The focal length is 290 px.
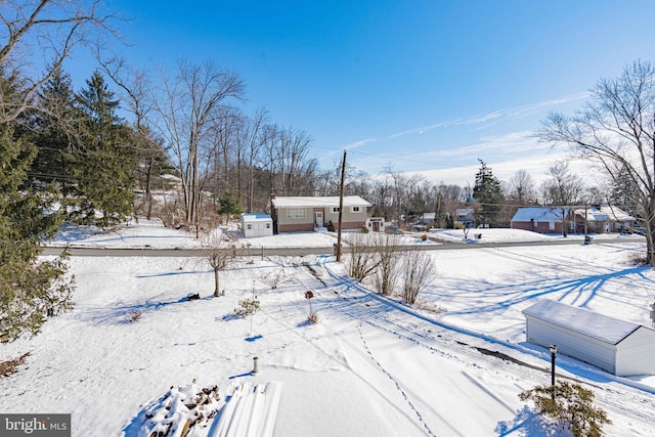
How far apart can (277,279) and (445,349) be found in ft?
27.9

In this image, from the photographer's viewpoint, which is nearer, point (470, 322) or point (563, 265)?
point (470, 322)

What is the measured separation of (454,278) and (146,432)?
1603 centimetres

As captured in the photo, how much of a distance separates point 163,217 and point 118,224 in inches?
240

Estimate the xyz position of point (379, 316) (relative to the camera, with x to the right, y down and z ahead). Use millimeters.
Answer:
(1856, 3527, 10352)

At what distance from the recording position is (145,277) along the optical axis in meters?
14.7

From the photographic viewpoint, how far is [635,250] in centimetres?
2733

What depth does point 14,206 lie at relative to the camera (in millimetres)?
9992

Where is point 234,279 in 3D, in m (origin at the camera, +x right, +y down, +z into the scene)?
(-4.78, 3.17, 14.88)

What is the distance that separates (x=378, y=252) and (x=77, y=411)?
36.0 feet

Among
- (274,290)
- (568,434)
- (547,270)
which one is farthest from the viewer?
(547,270)

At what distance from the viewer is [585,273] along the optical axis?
18.9 meters

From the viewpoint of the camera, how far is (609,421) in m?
4.29

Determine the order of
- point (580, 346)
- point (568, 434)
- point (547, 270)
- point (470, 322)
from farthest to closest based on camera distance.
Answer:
point (547, 270)
point (470, 322)
point (580, 346)
point (568, 434)

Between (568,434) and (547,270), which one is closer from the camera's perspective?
(568,434)

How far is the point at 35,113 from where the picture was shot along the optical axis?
1909cm

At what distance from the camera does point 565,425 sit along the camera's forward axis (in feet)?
14.9

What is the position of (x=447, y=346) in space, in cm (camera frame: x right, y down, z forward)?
(334, 356, 802)

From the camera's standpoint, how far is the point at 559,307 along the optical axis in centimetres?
904

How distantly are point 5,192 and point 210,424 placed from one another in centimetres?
1099

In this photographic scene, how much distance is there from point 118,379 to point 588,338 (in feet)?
39.4

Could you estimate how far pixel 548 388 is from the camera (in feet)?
16.1

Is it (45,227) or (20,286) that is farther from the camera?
(45,227)
